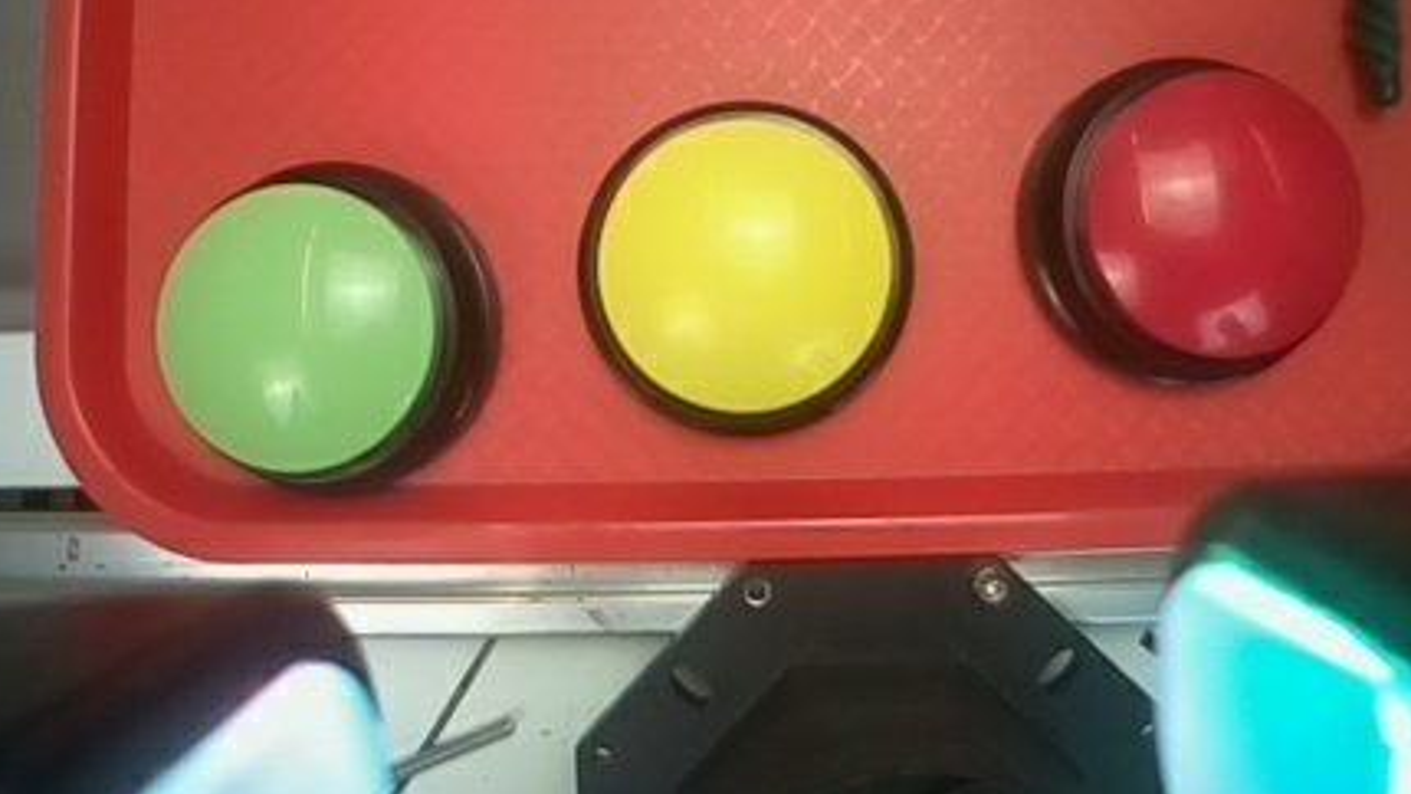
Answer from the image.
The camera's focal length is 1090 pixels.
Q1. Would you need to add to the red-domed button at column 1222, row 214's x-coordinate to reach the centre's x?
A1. no

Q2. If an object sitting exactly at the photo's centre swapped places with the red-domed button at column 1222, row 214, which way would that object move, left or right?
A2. right

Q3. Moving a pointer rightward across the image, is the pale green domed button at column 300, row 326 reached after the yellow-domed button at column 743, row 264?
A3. no

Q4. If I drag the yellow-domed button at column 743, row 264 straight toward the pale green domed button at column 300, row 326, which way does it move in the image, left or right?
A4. left

